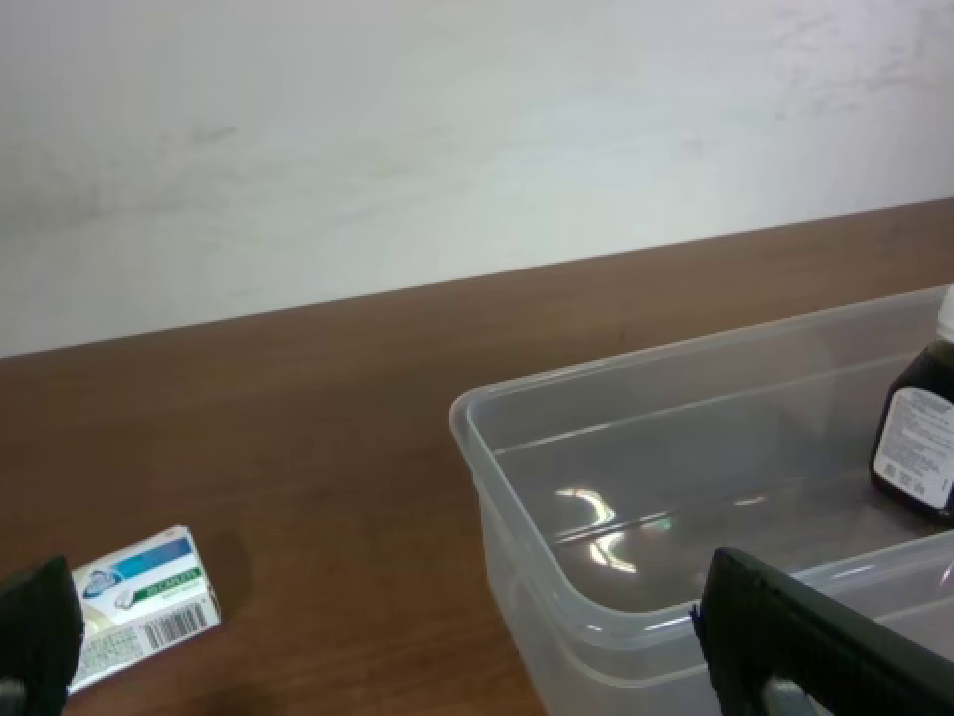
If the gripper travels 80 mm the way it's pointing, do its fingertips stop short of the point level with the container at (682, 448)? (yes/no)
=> Yes.
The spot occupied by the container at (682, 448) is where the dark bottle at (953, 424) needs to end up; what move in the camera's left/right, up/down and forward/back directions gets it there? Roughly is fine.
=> Left: 109 mm, down: 15 mm and forward: 30 mm.
